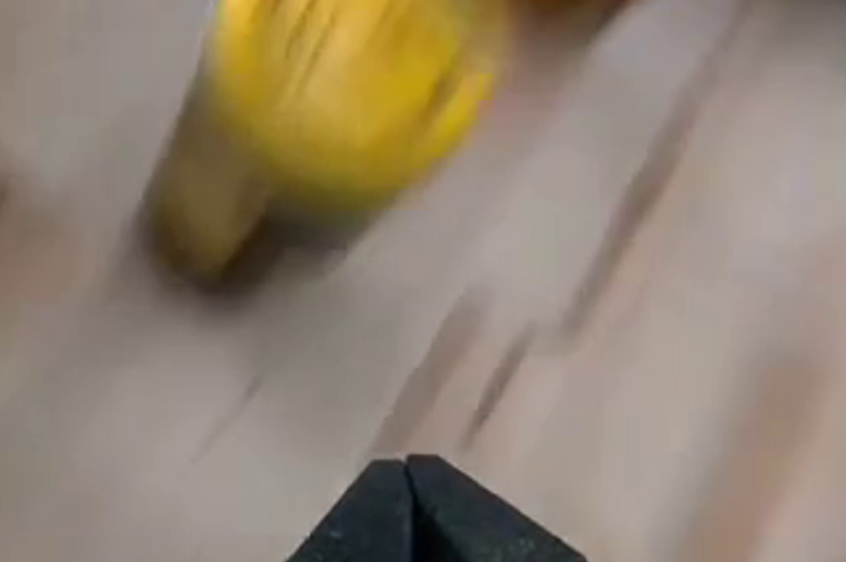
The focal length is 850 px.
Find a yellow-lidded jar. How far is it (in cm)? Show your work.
Position in the image: (353, 45)
Endpoints: (205, 53), (457, 145)
Span in pixels = sqrt((457 - 205)^2 + (145 - 53)^2) = 268 px
True span ≈ 4.4 cm
Distance from the camera = focal length * true span / span in pixels = 850 * 4.4 / 268 = 14.0 cm
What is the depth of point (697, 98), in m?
0.308
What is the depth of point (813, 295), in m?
0.309
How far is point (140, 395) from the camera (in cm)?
22.8
